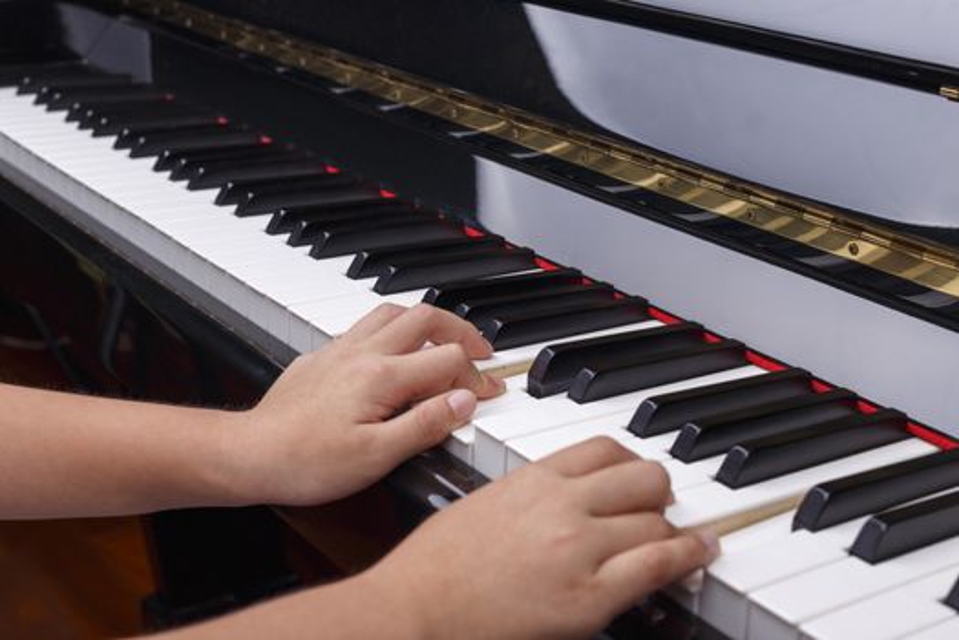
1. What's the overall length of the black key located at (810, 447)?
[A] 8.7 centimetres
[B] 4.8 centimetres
A
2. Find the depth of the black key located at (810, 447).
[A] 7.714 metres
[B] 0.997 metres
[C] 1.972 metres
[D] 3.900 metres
B
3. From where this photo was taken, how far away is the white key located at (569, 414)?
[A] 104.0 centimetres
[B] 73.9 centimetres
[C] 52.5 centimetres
A
